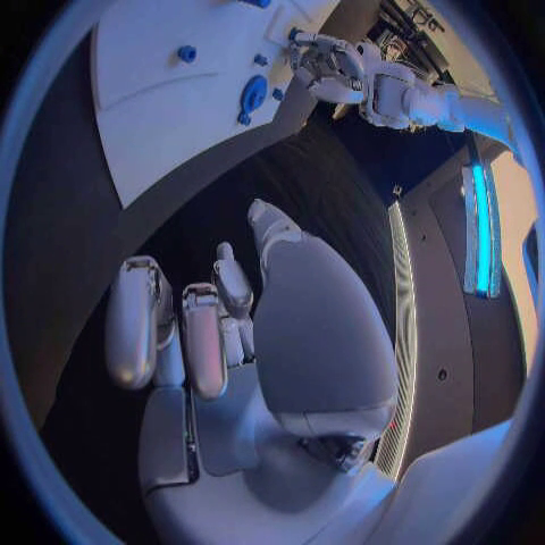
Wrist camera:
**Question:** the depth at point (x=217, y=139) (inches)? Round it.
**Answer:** Roughly 9 inches

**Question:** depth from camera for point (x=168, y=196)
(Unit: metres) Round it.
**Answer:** Roughly 0.24 metres

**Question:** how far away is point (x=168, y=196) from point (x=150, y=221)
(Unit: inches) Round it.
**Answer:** Roughly 2 inches

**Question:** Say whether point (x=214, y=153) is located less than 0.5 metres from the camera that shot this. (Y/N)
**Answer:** Y

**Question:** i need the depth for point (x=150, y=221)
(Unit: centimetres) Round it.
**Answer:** Roughly 23 centimetres

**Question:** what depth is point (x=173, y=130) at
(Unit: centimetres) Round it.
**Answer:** Roughly 14 centimetres

